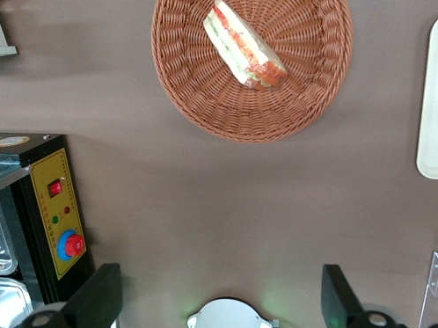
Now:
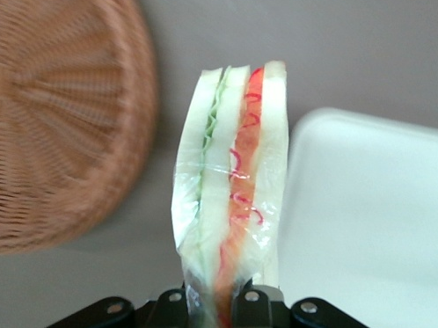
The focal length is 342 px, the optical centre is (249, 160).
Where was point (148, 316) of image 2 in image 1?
on the gripper
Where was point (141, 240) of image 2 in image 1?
[340, 124]
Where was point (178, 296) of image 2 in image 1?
on the gripper
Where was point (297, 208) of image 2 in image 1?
out of view
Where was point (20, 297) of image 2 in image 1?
[271, 176]
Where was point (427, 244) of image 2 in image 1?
out of view
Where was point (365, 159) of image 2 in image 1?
out of view
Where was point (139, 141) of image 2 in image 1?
[346, 54]
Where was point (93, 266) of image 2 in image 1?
[312, 147]
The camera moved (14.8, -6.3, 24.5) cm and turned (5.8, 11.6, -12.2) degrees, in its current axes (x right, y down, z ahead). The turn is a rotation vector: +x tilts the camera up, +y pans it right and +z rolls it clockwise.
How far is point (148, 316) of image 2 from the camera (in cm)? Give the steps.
Same point in image 1: it moves with the camera, so can't triangulate
Depth by eye: about 11.3 cm
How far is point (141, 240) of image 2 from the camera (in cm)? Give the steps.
Same point in image 1: (340, 124)
Lens distortion: small
Without the rotation = (340, 124) rotated by (-5.8, -11.6, 12.2) degrees = (271, 171)
Parallax in x = 271 - 141 = 130 px
Pixels from centre = 271 - 249 = 22 px
Depth = (focal length * move right - pixels from centre * move ahead) / parallax = (342 * 14.8 - 22 * 24.5) / 130 = (5061.6 - 539) / 130 = 4522.6 / 130 = 34.8 cm
